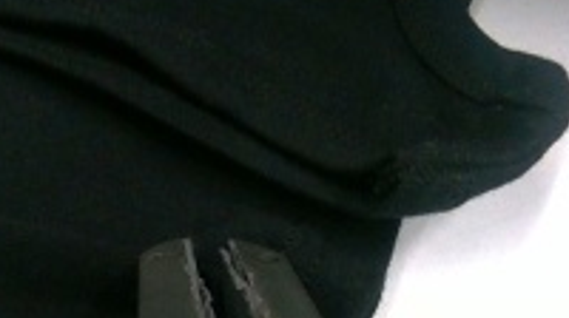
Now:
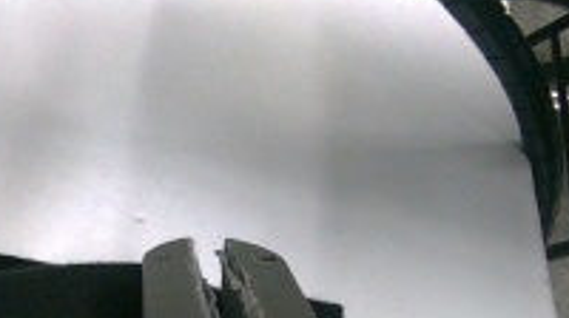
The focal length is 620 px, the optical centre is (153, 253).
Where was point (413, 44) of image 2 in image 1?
out of view
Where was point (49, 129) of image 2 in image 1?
out of view
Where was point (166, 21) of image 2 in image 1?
out of view
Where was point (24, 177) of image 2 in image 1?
out of view
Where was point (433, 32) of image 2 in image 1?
out of view
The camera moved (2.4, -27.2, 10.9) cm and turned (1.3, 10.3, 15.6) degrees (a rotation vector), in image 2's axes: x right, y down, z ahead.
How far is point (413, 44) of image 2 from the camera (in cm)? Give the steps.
Same point in image 1: out of view, so can't triangulate
Estimated depth: about 22.2 cm
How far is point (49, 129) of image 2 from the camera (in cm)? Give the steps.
Same point in image 1: out of view, so can't triangulate
Estimated depth: about 19.2 cm
